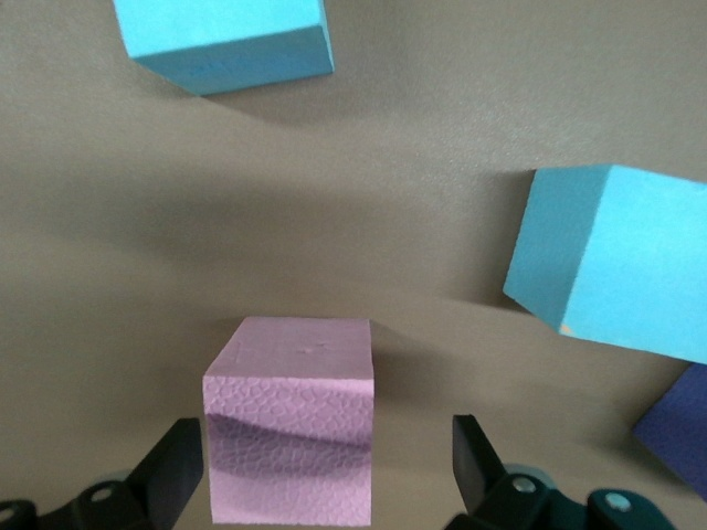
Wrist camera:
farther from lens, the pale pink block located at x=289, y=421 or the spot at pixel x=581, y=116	spot at pixel x=581, y=116
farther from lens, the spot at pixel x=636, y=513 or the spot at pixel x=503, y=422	spot at pixel x=503, y=422
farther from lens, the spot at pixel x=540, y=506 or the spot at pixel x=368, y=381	spot at pixel x=368, y=381
